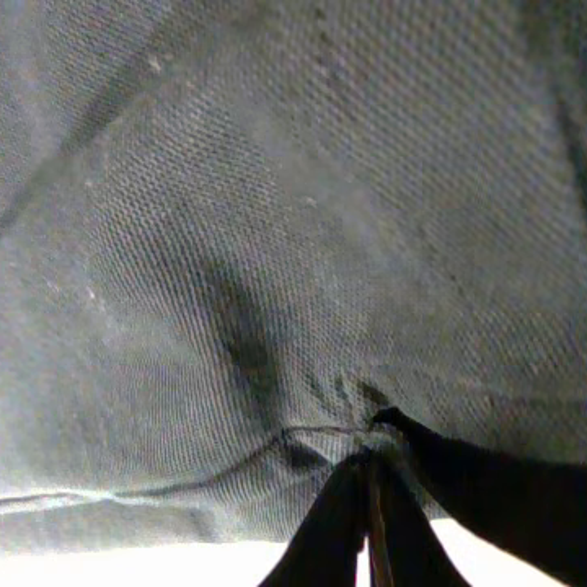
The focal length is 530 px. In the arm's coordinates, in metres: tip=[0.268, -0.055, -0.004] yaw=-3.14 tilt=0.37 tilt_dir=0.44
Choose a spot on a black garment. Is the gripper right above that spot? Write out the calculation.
Black garment: at (242, 222)
Going straight down, the gripper lands at: (371, 469)
Offset right in the picture ≈ -0.021 m
Offset up in the picture ≈ 0.046 m
Picture right, in the arm's axes = (cos(yaw), sin(yaw)) = (cos(-3.14), sin(-3.14)) = (-1.000, -0.002)
Picture up, in the arm's axes = (-sin(yaw), cos(yaw)) = (0.002, -1.000)
Move = offset right × picture right + offset up × picture up = -0.021 × (-1.000, -0.002) + 0.046 × (0.002, -1.000) = (0.021, -0.046) m
New position = tip + move = (0.268, -0.055) + (0.021, -0.046) = (0.289, -0.101) m
Length of the move = √(0.021² + (-0.046)²) = 0.051 m
Lined up (within 0.02 m)? 0.051 ≥ 0.02, so no
